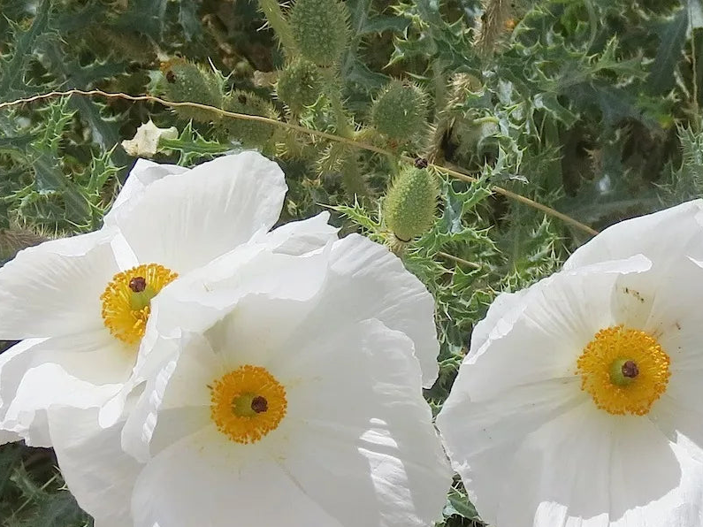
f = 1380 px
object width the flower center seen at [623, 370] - 2 cm
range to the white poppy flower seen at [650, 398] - 32 cm
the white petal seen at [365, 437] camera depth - 31 cm
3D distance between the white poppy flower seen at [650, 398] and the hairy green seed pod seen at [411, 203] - 8 cm
